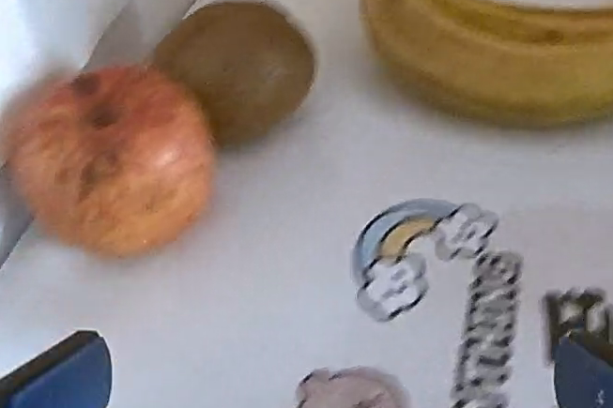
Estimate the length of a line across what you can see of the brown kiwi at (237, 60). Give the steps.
Real span ~ 5.4 cm
Opposite edges: (197, 9), (283, 118)
Apparent span = sqrt((283 - 197)**2 + (118 - 9)**2) = 139 px
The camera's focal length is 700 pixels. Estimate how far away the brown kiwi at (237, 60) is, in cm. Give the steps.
Depth = focal length * real span / apparent span = 700 * 5.4 / 139 = 27.2 cm
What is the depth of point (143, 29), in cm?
31.8
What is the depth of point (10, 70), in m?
0.22
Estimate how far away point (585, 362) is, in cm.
12.0
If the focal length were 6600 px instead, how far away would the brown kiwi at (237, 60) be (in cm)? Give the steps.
Depth = focal length * real span / apparent span = 6600 * 5.4 / 139 = 256.4 cm
